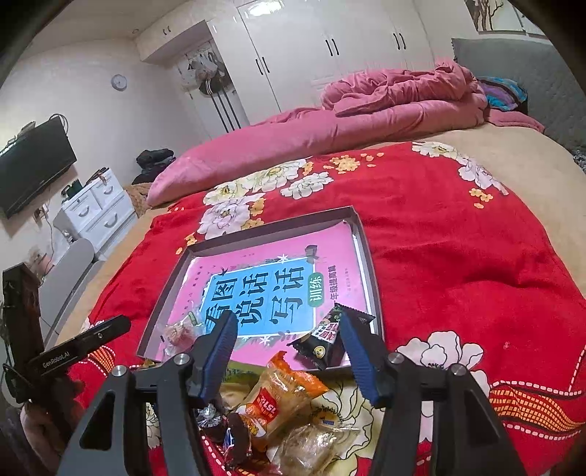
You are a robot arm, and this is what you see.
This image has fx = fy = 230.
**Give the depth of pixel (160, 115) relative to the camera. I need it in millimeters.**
2056

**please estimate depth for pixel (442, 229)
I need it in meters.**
0.243

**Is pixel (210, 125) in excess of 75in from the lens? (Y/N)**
Y

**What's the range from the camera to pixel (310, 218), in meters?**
0.332

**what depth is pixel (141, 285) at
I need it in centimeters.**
38.8

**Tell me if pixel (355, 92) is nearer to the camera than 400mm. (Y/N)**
N

